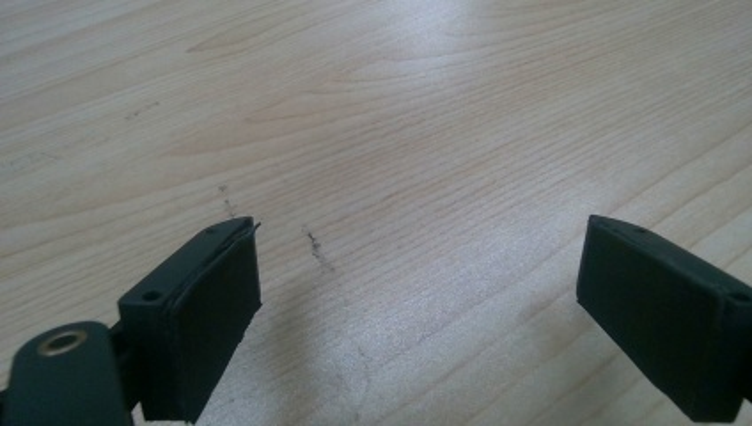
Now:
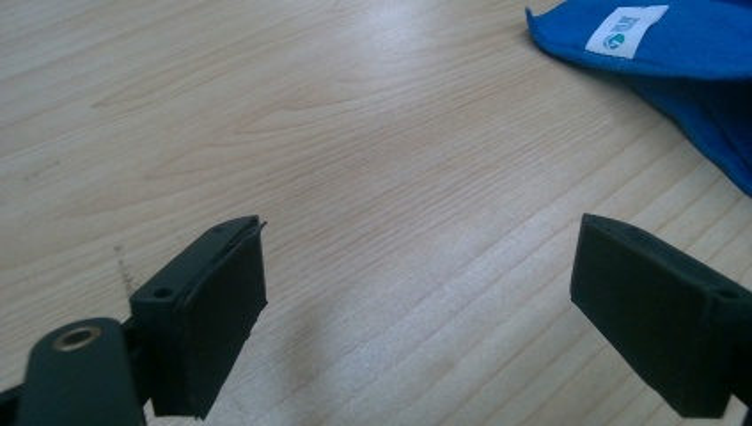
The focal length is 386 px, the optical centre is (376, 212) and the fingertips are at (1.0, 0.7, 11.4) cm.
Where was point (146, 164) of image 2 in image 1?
[245, 108]
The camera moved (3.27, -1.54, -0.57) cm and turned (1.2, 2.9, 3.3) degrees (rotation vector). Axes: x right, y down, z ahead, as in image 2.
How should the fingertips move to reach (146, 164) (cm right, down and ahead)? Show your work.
Match in image 1: (245, 108)
Lens distortion: small
With the camera's turn undone = (245, 108) rotated by (-1.2, -2.9, -3.3) degrees = (218, 123)
Parallax in x = 218 - 146 = 72 px
Pixels from centre = 218 - 376 = -158 px
Depth = (focal length * move right - pixels from centre * move ahead) / parallax = (386 * 3.27 - (-158) * (-0.57)) / 72 = (1262.22 - 90.06) / 72 = 1172.16 / 72 = 16.3 cm
Right of the camera: about -9.9 cm
Down from the camera: about -2.1 cm
Offset = (right, down, depth) - fingertips = (-9.9, -2.1, 16.3) - (1.0, 0.7, 11.4) = (-10.9, -2.8, 4.9) cm
Would closing now pinch that exact spot? no
